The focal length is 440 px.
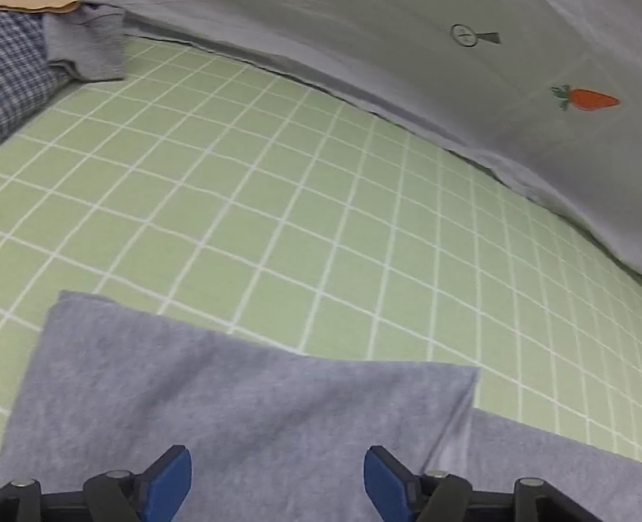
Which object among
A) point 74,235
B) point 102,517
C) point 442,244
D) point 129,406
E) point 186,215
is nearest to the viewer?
point 102,517

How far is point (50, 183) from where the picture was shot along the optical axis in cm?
20.2

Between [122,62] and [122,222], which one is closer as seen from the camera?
[122,222]

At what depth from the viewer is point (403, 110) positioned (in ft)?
1.31

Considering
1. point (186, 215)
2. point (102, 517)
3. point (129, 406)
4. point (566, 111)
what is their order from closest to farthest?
point (102, 517) < point (129, 406) < point (186, 215) < point (566, 111)

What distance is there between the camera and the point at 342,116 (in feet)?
1.14

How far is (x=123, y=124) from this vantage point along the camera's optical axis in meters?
0.25

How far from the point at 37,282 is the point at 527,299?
285 millimetres

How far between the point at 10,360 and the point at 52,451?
0.153 ft

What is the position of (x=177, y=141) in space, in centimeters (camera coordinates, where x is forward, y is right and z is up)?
(25.5, -8.7, 7.8)

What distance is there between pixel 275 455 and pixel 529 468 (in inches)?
4.90

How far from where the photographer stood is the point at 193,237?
20.5 cm

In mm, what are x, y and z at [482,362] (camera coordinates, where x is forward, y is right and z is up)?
(214, 87, -51)

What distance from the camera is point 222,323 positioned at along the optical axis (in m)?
0.18

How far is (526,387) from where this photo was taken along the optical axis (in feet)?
0.70

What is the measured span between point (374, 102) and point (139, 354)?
1.073ft

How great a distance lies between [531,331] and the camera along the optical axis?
24.8 centimetres

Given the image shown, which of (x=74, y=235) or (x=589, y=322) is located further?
(x=589, y=322)

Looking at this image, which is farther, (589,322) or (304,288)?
(589,322)

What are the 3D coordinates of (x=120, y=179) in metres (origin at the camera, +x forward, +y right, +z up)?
(0.218, -0.108, 0.049)

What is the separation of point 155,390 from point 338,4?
42.0 centimetres

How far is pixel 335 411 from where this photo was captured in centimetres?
15.8
